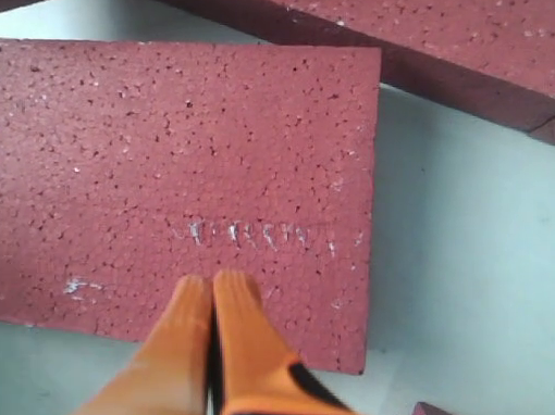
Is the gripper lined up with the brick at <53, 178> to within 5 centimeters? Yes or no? No
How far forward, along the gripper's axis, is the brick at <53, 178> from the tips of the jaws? 9.9 centimeters
